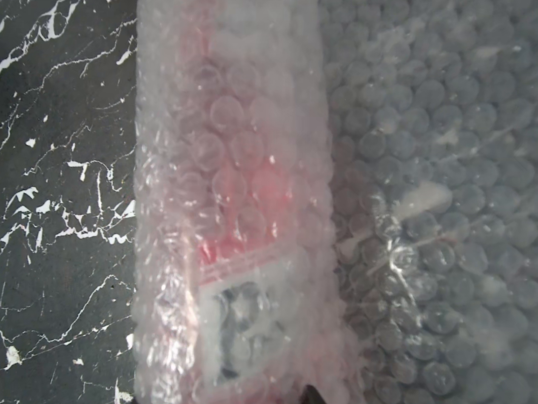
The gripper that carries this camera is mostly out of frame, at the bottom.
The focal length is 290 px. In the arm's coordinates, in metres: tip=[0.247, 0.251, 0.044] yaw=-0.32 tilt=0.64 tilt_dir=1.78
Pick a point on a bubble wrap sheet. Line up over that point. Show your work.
Bubble wrap sheet: at (489, 81)
Spot straight below the gripper: (232, 402)
Gap right in the image ≈ 0.087 m
Gap up in the image ≈ 0.107 m
Image right, in the arm's axes = (cos(yaw), sin(yaw)) = (cos(-0.32), sin(-0.32)) = (0.949, -0.315)
Image up, in the arm's axes = (-sin(yaw), cos(yaw)) = (0.315, 0.949)
Move = gap right × image right + gap up × image up = 0.087 × (0.949, -0.315) + 0.107 × (0.315, 0.949) = (0.116, 0.074) m
Target = tip + move = (0.247, 0.251) + (0.116, 0.074) = (0.363, 0.325) m
Distance to move = √(0.116² + 0.074²) = 0.138 m
Lined up before the move (within 0.02 m)? 0.138 ≥ 0.02, so no
